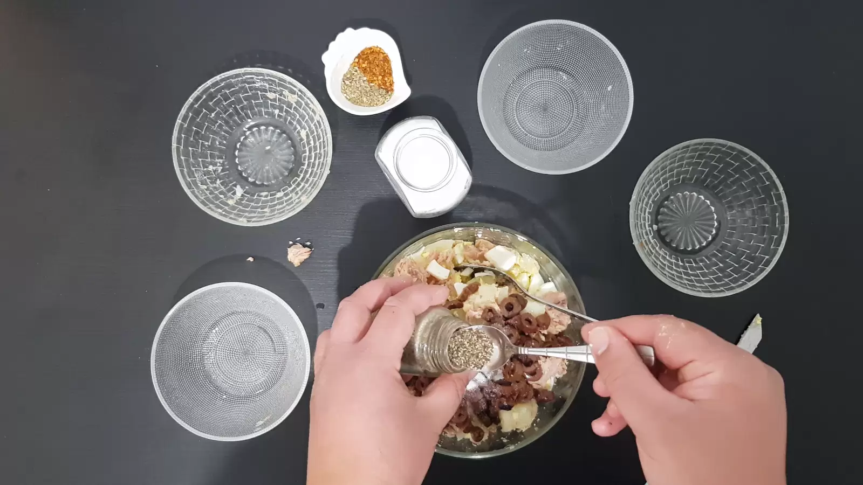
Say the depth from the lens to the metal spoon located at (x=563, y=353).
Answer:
390 mm.
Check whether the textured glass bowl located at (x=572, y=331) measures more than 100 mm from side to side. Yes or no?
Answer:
Yes.
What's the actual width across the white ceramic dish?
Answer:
72 mm.
